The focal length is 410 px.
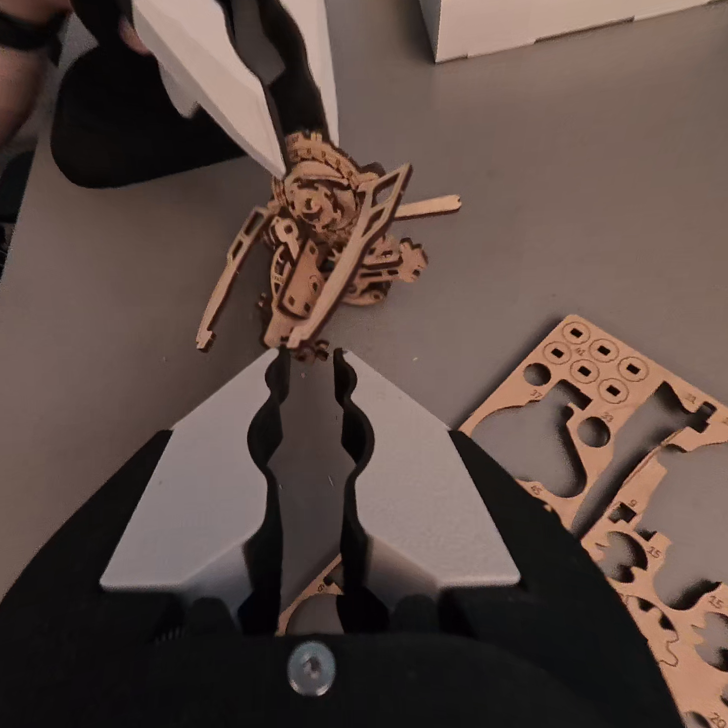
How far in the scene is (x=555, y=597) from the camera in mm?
64

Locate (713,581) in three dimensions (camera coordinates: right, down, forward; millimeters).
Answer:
(116, 74, 148)

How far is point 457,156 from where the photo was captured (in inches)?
9.16

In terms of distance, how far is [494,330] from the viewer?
0.624 ft

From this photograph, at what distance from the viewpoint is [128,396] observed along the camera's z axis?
18.7 centimetres

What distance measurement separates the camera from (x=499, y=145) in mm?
234

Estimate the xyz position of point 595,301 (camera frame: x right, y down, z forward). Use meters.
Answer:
(0.099, -0.026, 0.193)

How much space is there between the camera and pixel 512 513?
77mm

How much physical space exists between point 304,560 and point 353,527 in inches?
3.88

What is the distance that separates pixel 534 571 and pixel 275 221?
0.447ft

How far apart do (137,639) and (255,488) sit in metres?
0.03

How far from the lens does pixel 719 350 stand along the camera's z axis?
0.591 feet

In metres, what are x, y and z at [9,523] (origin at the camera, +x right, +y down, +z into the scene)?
(-0.163, 0.073, 0.165)

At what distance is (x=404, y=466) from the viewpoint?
0.281ft

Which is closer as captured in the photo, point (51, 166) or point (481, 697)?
point (481, 697)

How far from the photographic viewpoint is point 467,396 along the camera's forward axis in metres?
0.18

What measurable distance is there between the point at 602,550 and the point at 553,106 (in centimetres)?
22.3

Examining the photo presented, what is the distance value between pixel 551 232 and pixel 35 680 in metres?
0.23

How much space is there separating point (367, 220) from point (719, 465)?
0.15m
